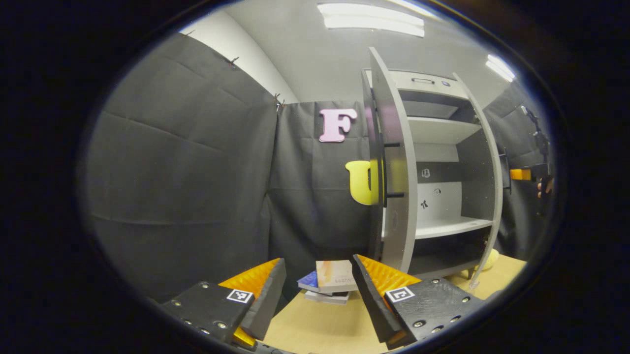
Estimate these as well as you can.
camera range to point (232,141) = 0.785 meters
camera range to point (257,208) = 0.929 meters
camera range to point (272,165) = 1.108 meters
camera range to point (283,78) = 2.334 meters
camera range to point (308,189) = 1.018 meters
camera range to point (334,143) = 1.035 meters
